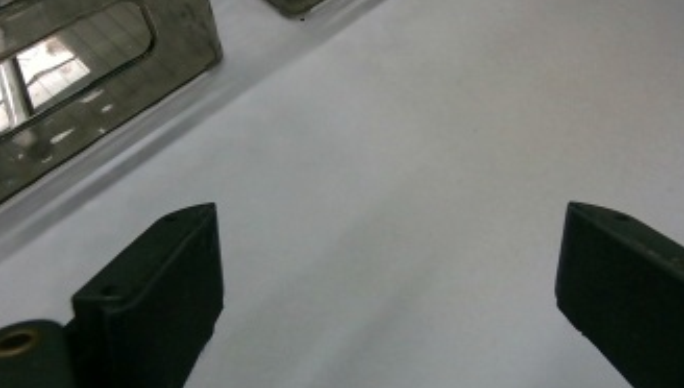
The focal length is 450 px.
Compare the surface at <80, 44> with the surface at <397, 361>: which one is closer to the camera? Reply in plain English. Of the surface at <80, 44> and the surface at <397, 361>, the one in front from the camera's view is the surface at <397, 361>.
Estimate depth: the surface at <320, 284>. Measure in cm. Reply in plain English. The estimated depth of the surface at <320, 284> from the camera is 19.0 centimeters.
At what distance from the camera does the surface at <514, 82> appear? Measure in cm. Reply in plain English. The estimated depth of the surface at <514, 82> from the camera is 24.2 centimeters.
Distance of the surface at <603, 236> from camera < 6 centimeters? True or false? False.
What's the z-distance of the surface at <545, 153> from the camera? Measure in cm. Reply in plain English. The distance between the lens and the surface at <545, 153> is 22.1 centimeters.
What is the distance between the camera and the surface at <284, 332>? Measure in cm. Reply in plain English. The photo places the surface at <284, 332> at a depth of 18.1 centimeters.
